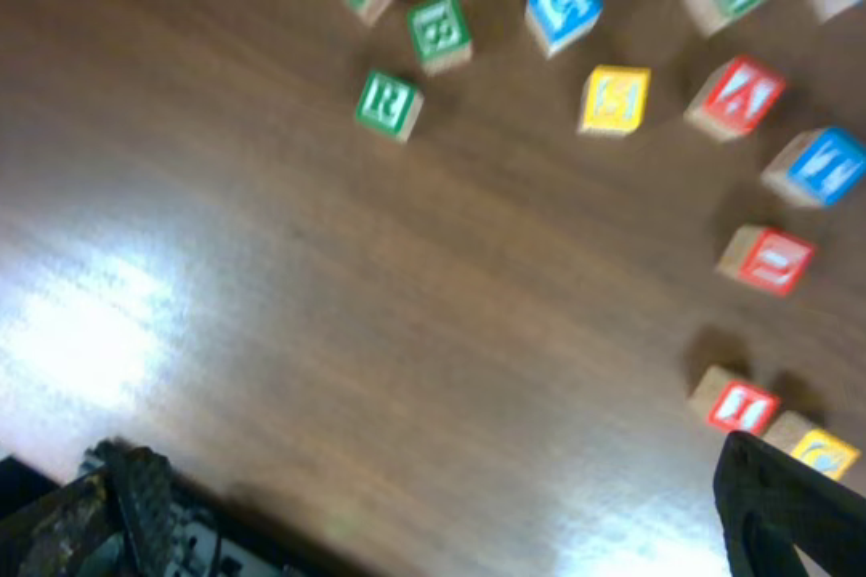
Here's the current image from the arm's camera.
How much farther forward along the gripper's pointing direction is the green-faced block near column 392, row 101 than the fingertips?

Approximately 0.255 metres.

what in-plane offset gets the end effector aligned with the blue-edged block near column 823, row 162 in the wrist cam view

0.215 metres to the right and 0.011 metres up, roughly.

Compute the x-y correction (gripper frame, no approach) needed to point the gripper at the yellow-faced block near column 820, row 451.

The in-plane displacement from the gripper axis to the yellow-faced block near column 820, row 451 amounts to 0.234 metres to the right and 0.149 metres down.

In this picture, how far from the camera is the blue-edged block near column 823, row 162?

Around 0.279 metres.

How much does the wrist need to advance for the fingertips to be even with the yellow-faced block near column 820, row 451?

Around 0.163 metres to go.

